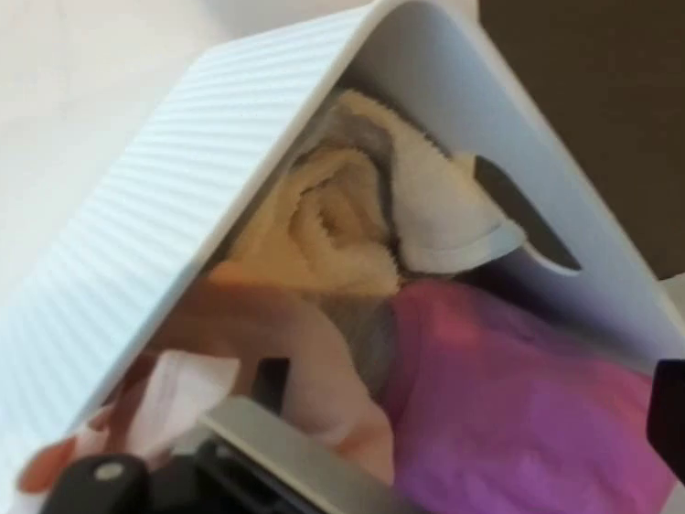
Input: Of the pink towel at [509, 402] and the point at [432, 97], which lies nearer to the camera?
Output: the point at [432, 97]
Input: what is distance between the cream cloth at [331, 219] and the pink towel at [509, 402]
[cm]
Output: 13.0 centimeters
Input: Is the point at [167, 281] farther from the camera than the cream cloth at [331, 219], or is it the other way around?
Output: the cream cloth at [331, 219]
Input: What's the z-distance of the point at [386, 273] from the camera, in cm?
Output: 32.3 centimeters
Input: So how far away from us is the point at [364, 189] in this picture, in cm?
Output: 32.4 centimeters
